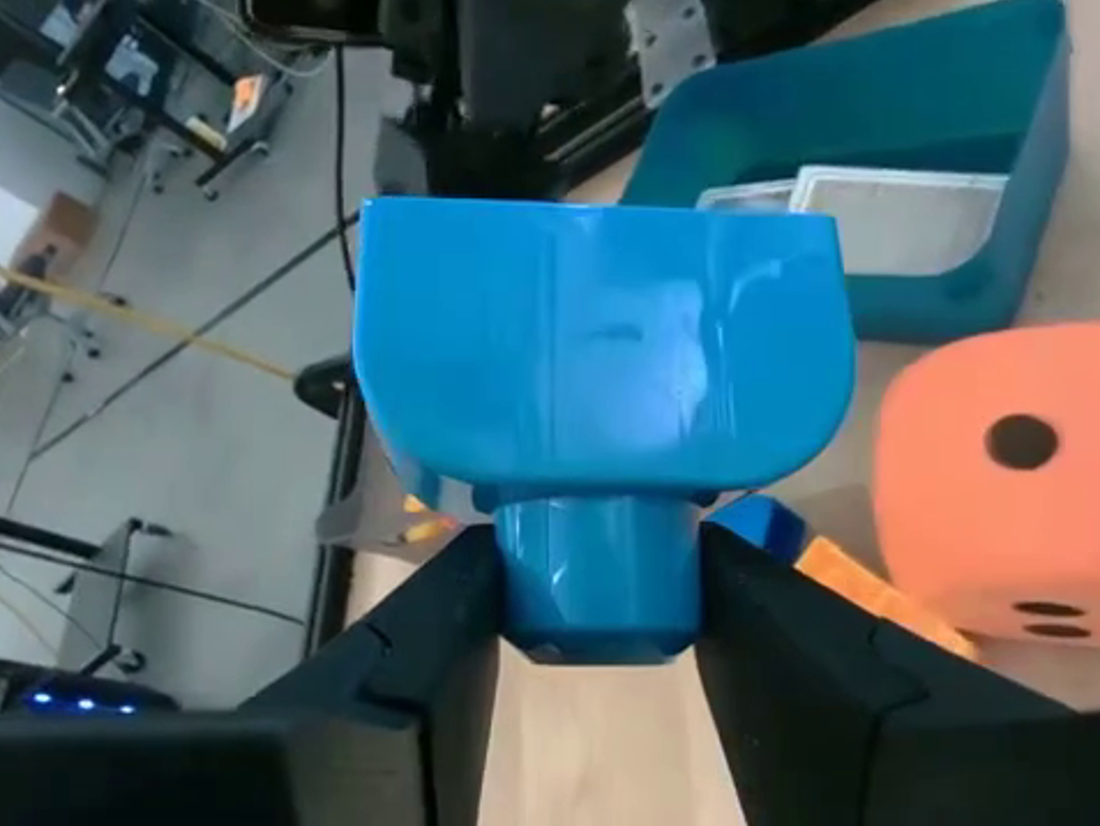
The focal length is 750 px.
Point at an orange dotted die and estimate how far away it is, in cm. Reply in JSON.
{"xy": [1048, 483], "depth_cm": 19.9}
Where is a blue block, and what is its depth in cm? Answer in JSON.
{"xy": [607, 344], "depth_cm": 8.8}
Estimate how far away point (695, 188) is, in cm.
41.7
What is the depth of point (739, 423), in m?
0.09
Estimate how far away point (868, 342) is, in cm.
33.9
